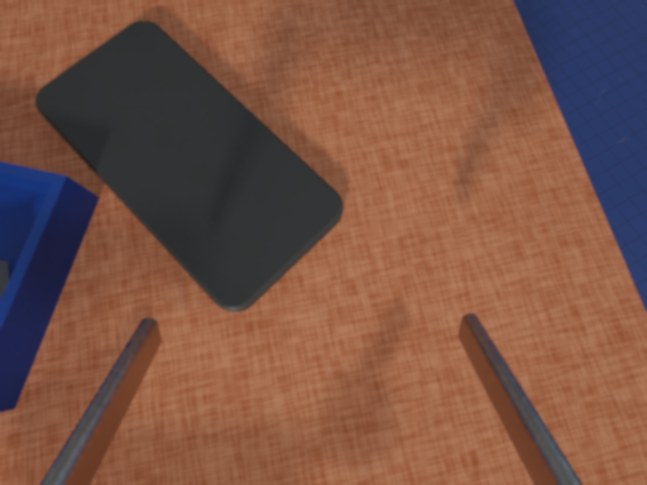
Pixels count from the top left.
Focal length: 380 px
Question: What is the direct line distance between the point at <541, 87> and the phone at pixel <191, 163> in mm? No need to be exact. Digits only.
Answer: 174

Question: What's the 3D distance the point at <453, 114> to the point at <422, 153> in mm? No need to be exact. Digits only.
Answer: 27

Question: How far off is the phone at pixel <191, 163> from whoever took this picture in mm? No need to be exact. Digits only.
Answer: 166

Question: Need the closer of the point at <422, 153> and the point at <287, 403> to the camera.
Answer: point at <287, 403>

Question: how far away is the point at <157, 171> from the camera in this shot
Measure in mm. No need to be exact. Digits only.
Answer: 165

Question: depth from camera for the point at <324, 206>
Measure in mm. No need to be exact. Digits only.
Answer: 162

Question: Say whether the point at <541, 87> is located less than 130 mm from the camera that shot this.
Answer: no

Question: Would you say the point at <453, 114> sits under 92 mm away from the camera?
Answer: no

